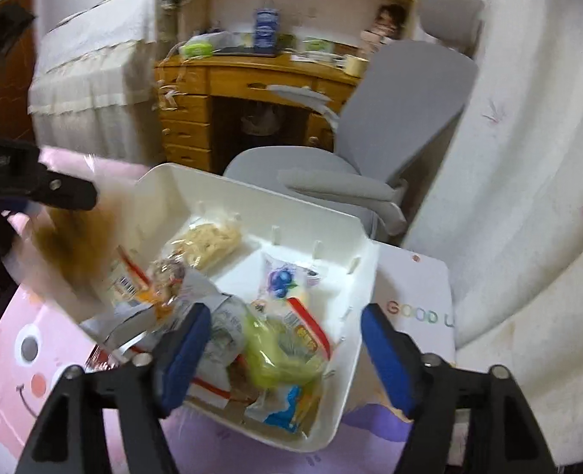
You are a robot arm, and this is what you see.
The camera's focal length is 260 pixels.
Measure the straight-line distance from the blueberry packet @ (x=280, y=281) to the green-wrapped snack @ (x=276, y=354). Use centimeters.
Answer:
8.6 centimeters
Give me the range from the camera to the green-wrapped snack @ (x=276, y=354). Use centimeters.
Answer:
20.2 centimeters
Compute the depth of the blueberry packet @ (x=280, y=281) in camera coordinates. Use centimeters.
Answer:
27.1 centimeters
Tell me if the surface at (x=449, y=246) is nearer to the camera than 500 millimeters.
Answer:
yep
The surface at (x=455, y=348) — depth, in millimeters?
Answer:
283 millimeters
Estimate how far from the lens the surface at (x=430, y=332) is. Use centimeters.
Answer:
29.5 centimeters
